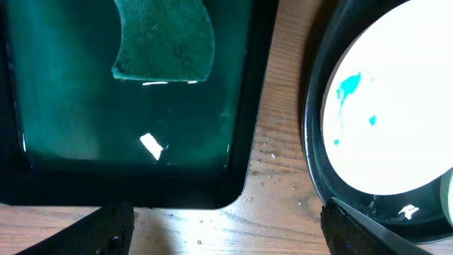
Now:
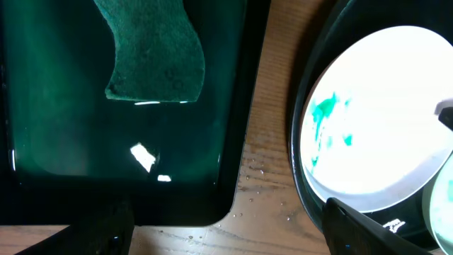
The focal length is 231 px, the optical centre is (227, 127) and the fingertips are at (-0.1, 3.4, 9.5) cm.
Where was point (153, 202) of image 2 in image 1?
[163, 185]
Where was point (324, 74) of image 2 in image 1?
[349, 49]
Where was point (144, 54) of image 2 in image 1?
[151, 30]
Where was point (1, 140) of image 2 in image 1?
[10, 122]
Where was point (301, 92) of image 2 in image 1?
[316, 71]
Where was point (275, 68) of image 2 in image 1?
[288, 46]
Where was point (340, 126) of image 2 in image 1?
[363, 105]
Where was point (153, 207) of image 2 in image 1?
[162, 190]
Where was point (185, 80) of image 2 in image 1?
[194, 57]
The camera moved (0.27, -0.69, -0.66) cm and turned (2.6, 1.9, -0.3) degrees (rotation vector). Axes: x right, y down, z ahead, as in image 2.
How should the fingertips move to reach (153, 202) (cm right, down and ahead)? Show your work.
In image 1: (163, 185)
Lens distortion: small
Corrected for the turn = (163, 185) rotated by (-2.6, -1.9, 0.3) degrees = (153, 197)
Parallax in y = 197 - 202 = -5 px, too small to triangulate
Depth ≈ 20.5 cm
Right of the camera = (x - centre x) · depth / focal length = (153 - 227) · 20.5 / 231 = -6.6 cm
Down from the camera = (y - centre y) · depth / focal length = (202 - 127) · 20.5 / 231 = 6.7 cm
From the fingertips = (right, down, depth) - fingertips = (-6.6, 6.7, 20.5) - (-0.1, 3.4, 9.5) = (-6.5, 3.3, 11.0) cm
Would the fingertips close on that exact spot? no
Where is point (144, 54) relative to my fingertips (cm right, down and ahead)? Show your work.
In image 1: (151, 30)
Lens distortion: small
Corrected for the turn = (151, 30) rotated by (-2.6, -1.9, 0.3) degrees = (144, 41)
Parallax in y = 41 - 54 = -13 px
Pixels from centre = 41 - 127 = -86 px
Depth = (focal length · move down - pixels from centre · move ahead) / parallax = (231 · (-0.69) - (-86) · (-0.66)) / (-13) = (-159.39 - 56.76) / (-13) = -216.15 / (-13) = 16.6 cm
Right of the camera = (x - centre x) · depth / focal length = (144 - 227) · 16.6 / 231 = -6.0 cm
Down from the camera = (y - centre y) · depth / focal length = (54 - 127) · 16.6 / 231 = -5.2 cm
From the fingertips = (right, down, depth) - fingertips = (-6.0, -5.2, 16.6) - (-0.1, 3.4, 9.5) = (-5.9, -8.6, 7.1) cm
Would the fingertips close on that exact spot? no
